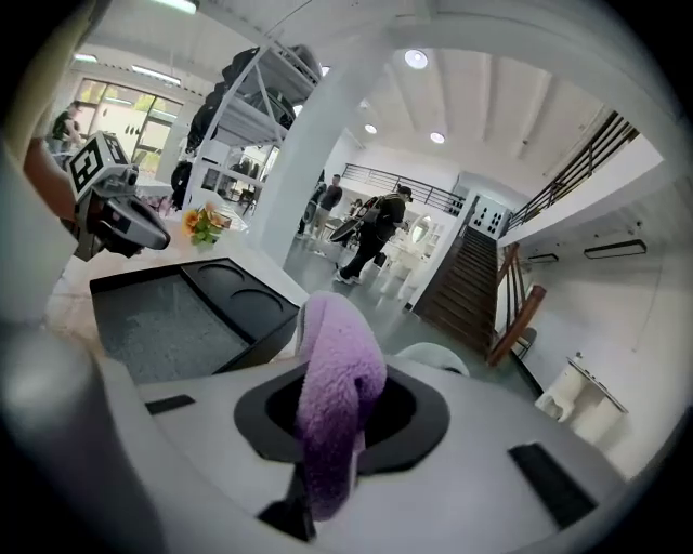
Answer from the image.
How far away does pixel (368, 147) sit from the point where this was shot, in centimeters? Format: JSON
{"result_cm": 571.3}
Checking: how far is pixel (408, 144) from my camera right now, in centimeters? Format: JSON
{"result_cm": 494.2}
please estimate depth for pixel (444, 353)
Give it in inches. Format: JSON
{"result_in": 18.8}
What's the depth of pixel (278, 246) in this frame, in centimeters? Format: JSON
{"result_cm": 107.8}
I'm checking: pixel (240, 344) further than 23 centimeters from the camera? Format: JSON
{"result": false}
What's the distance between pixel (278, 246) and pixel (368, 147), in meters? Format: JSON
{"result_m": 6.902}
